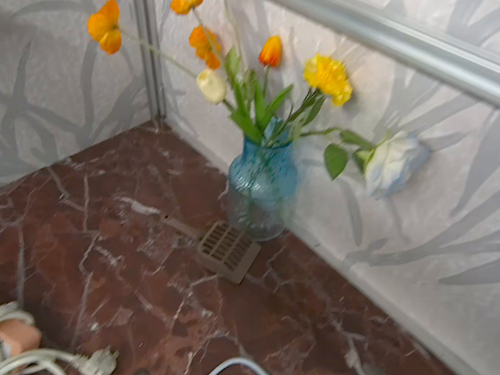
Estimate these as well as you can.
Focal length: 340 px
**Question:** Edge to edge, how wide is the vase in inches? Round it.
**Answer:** 5 inches

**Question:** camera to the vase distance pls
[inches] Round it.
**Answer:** 23 inches

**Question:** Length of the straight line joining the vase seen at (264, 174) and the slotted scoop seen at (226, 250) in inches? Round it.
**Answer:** 6 inches

